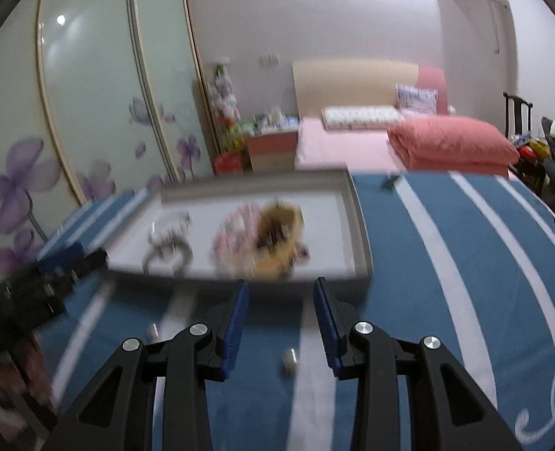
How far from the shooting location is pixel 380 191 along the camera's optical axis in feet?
1.052

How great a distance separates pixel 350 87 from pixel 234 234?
202.1cm

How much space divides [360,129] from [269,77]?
0.991 metres

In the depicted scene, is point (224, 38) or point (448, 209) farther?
point (224, 38)

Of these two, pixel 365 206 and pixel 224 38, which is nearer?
pixel 365 206

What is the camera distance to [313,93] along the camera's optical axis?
1808 millimetres

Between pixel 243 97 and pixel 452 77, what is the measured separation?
6.988 ft

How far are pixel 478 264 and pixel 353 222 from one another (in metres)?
0.160

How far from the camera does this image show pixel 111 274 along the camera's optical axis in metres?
0.226

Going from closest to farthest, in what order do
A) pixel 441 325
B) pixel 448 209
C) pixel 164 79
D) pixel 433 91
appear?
pixel 441 325 < pixel 448 209 < pixel 164 79 < pixel 433 91

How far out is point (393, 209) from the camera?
281 mm

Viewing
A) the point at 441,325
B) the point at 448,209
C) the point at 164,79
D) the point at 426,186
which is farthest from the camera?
the point at 164,79

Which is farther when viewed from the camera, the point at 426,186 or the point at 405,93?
the point at 405,93

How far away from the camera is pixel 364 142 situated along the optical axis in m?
1.342

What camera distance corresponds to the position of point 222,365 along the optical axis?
0.064m

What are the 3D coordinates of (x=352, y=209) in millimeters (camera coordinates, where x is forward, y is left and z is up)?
(275, -92, 19)

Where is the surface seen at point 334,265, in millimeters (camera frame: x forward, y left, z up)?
(222, -56, -40)

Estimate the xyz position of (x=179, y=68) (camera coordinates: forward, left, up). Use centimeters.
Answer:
(150.3, 84.3, 133.8)

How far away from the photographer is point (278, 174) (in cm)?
34.7

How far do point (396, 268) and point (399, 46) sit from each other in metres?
2.299

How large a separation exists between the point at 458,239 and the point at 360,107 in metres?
1.967

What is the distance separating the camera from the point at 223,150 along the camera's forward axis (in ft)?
7.477

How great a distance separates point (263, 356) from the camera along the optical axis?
0.520 feet
